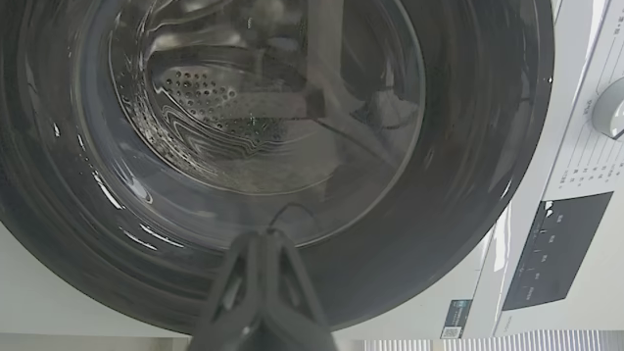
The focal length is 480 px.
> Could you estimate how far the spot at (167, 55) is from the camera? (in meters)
0.446 meters.
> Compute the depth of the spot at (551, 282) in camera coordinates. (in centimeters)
56.8 centimeters.
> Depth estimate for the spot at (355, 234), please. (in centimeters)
47.7 centimeters.
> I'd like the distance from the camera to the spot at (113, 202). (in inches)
17.7 inches.
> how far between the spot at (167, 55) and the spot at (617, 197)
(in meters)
0.483 meters.
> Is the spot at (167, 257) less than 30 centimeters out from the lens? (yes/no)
No.
